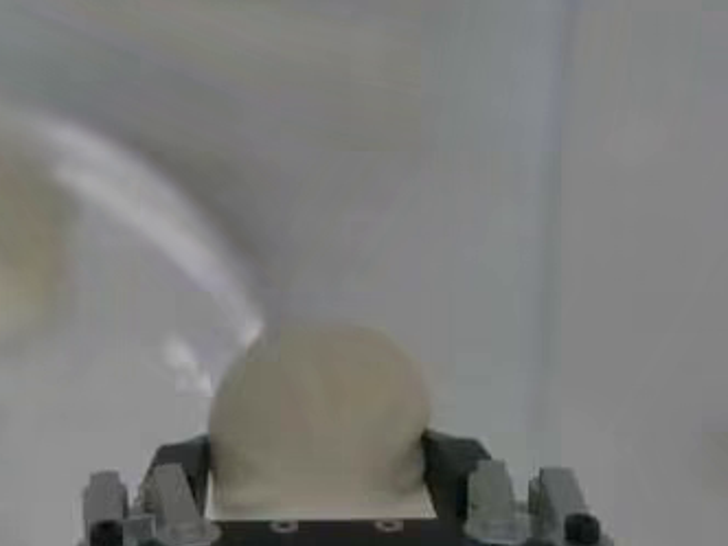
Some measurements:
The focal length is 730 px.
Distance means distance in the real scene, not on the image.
What's the distance between point (597, 494) and point (680, 205)? No need to be exact. Tell me briefly. -> Looks like 179 mm.
What depth does the camera see point (680, 205) at? No need to be exact. Answer in a sentence. -> The camera is 438 mm from point (680, 205).
The plate at pixel (152, 244) — depth? No need to be exact. Tell me briefly. -> Looks like 315 mm.
